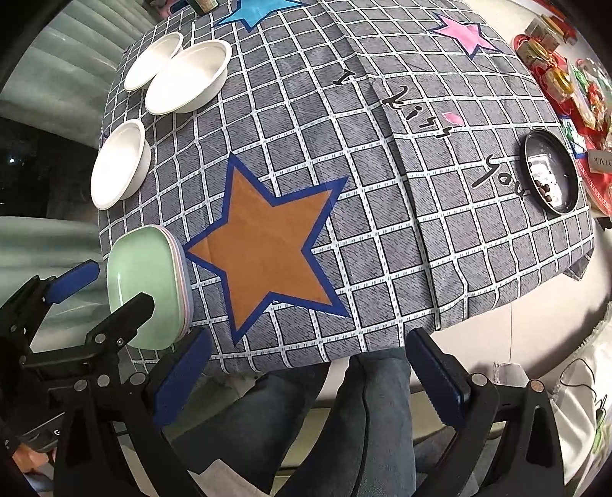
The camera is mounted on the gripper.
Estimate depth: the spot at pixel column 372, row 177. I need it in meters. 0.204
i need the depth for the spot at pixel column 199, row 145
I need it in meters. 0.235
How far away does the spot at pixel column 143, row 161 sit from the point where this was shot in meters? 0.218
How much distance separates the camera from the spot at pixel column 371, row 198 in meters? 0.205
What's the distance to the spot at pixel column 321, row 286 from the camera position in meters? 0.215
